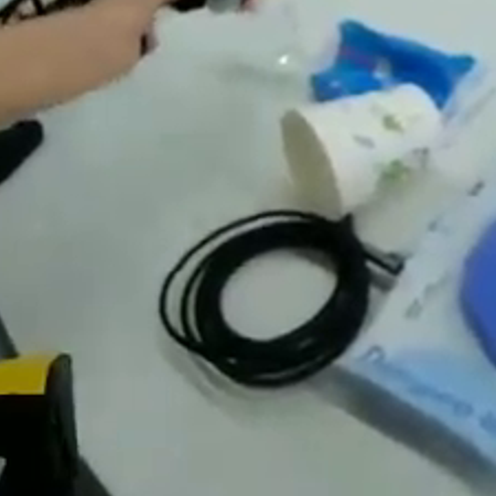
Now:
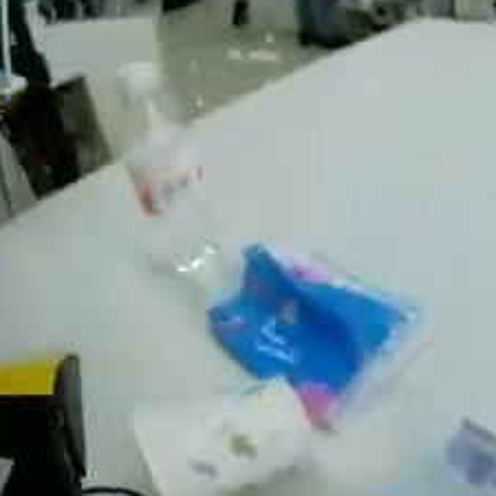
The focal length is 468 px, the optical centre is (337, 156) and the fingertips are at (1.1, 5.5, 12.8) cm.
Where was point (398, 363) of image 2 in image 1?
[479, 96]
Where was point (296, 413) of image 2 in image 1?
[428, 104]
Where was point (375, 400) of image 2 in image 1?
[468, 120]
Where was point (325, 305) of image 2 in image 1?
[415, 53]
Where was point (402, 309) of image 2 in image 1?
[475, 58]
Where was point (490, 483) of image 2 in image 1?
out of view
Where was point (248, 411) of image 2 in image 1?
[391, 98]
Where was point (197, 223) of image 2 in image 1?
[285, 24]
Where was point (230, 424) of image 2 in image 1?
[379, 107]
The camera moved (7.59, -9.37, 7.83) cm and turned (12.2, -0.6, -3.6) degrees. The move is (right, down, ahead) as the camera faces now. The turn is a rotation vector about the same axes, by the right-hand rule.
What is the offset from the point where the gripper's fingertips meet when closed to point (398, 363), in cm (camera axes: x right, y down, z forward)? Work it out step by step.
Match in image 1: (479, 96)
Lens distortion: too large to triangulate
Depth by eye ~ 27.3 cm
Right of the camera ~ 3.8 cm
Down from the camera ~ 13.1 cm
Offset = (right, down, depth) - fingertips = (3.8, 13.1, 27.3) - (1.1, 5.5, 12.8) = (2.7, 7.6, 14.5) cm
Between the fingers? no
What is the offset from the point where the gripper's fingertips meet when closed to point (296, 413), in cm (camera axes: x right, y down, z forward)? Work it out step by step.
Match in image 1: (428, 104)
Lens distortion: too large to triangulate
Depth by eye ~ 20.0 cm
Right of the camera ~ -2.0 cm
Down from the camera ~ 12.3 cm
Offset = (right, down, depth) - fingertips = (-2.0, 12.3, 20.0) - (1.1, 5.5, 12.8) = (-3.1, 6.8, 7.2) cm
Between the fingers? no
